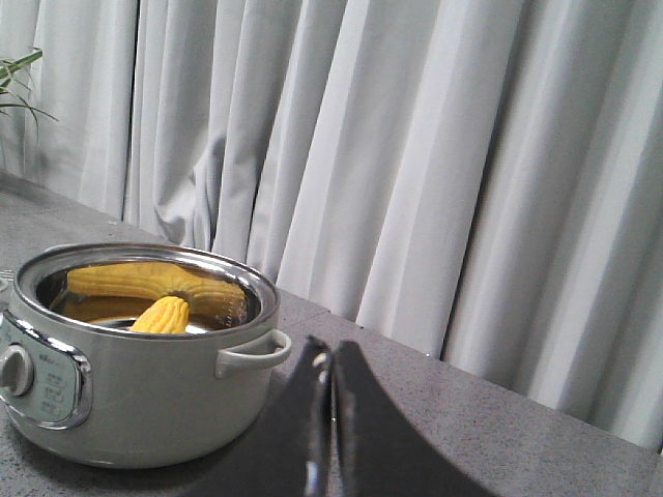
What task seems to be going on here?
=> Moving corn into or out of a pot
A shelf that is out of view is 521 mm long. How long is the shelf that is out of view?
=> 521 mm
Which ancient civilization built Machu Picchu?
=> The Inca
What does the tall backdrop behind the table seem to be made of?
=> It seems to be made of pale grey fabric.
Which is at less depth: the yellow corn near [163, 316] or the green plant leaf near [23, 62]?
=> The yellow corn.
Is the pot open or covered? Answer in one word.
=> Open
